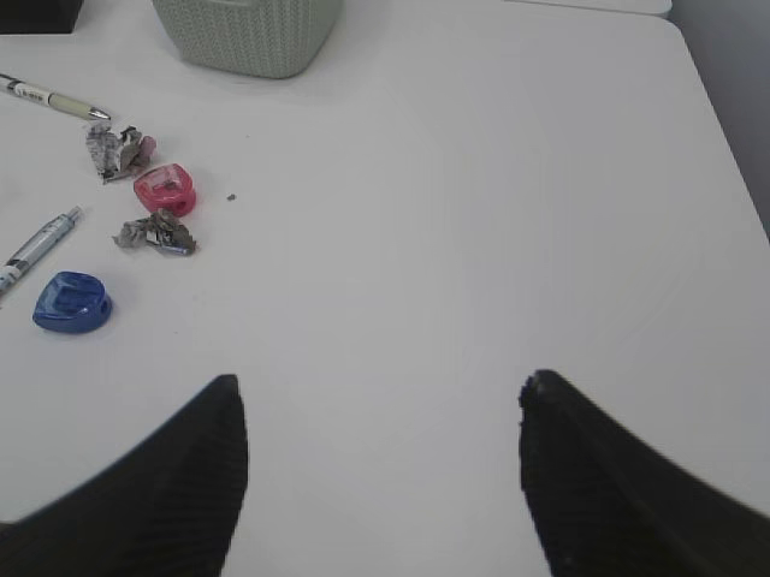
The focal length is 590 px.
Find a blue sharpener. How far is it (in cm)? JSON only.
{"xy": [72, 301], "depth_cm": 36.5}
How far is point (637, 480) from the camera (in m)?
0.079
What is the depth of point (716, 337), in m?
0.401
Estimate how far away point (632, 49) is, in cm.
60.7
